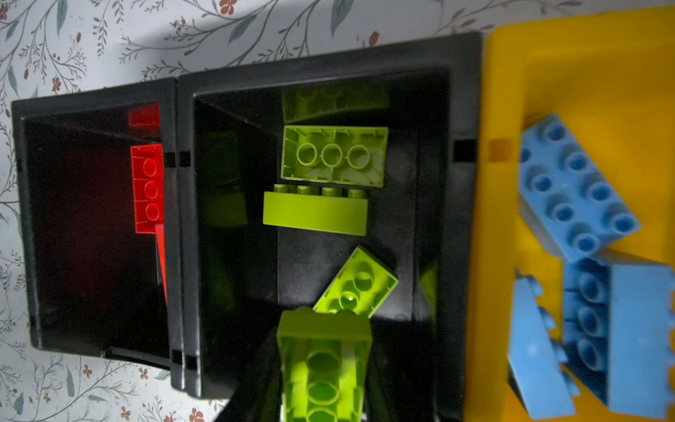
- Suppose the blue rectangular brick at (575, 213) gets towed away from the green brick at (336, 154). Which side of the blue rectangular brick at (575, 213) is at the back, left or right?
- left
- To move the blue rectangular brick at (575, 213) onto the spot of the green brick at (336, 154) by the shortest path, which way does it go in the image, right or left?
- left
